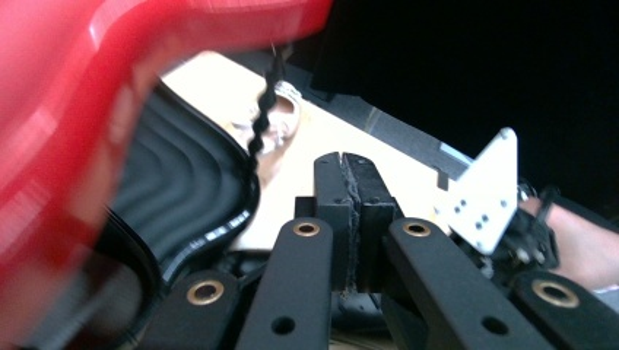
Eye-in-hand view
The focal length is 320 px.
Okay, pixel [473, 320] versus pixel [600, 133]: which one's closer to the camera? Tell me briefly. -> For pixel [473, 320] versus pixel [600, 133], closer to the camera is pixel [473, 320].
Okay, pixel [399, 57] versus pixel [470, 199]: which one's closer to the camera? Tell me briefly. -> For pixel [399, 57] versus pixel [470, 199], closer to the camera is pixel [470, 199].
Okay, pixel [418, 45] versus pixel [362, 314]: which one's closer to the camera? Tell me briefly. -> For pixel [418, 45] versus pixel [362, 314], closer to the camera is pixel [362, 314].
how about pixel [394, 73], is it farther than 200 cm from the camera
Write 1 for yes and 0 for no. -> 0
